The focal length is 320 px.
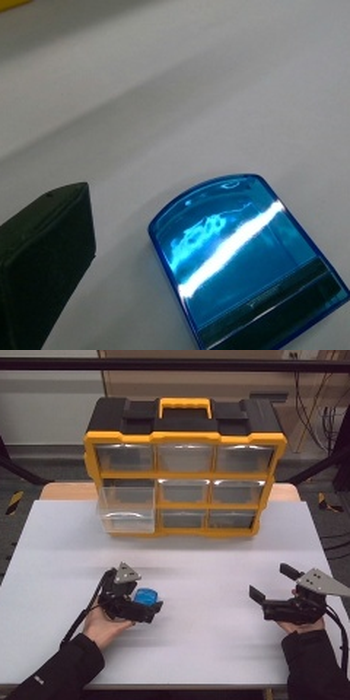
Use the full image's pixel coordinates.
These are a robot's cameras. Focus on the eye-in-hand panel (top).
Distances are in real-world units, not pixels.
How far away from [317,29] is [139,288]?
0.181m

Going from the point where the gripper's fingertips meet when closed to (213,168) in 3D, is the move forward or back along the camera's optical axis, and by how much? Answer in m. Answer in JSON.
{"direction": "forward", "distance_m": 0.029}

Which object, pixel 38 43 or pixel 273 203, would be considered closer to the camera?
pixel 273 203

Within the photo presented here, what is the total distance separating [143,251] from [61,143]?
0.063m

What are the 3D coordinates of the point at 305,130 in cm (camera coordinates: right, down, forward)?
(6.5, -2.2, 15.2)

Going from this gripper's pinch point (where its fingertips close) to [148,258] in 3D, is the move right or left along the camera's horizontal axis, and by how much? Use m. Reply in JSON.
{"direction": "left", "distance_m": 0.031}

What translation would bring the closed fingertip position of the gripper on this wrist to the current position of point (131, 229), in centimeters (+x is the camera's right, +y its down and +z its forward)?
(-3.8, 1.4, 1.6)

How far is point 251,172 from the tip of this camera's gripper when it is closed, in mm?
33

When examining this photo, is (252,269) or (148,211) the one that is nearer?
(252,269)

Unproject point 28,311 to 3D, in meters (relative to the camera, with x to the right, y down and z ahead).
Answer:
(-0.029, 0.027, 0.066)

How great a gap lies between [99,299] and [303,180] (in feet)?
0.320

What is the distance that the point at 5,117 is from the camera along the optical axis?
0.506 ft

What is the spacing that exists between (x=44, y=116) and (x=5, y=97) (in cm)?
2.3

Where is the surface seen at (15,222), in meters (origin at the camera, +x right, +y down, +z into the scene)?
(-0.035, 0.010, 0.073)

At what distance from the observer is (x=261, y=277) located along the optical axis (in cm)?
9.9

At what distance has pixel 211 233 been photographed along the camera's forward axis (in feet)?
0.353

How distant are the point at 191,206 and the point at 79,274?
0.044m

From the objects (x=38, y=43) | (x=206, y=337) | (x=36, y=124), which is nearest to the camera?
(x=206, y=337)

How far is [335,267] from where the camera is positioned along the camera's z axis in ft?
0.392

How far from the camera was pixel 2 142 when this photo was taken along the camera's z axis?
0.485ft

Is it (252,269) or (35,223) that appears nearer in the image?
(35,223)

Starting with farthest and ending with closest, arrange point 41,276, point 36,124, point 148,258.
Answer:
point 36,124, point 148,258, point 41,276

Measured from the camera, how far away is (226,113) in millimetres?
157

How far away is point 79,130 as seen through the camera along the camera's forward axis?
15.1 cm

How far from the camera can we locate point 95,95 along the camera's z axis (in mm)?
161

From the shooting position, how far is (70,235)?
0.081 meters
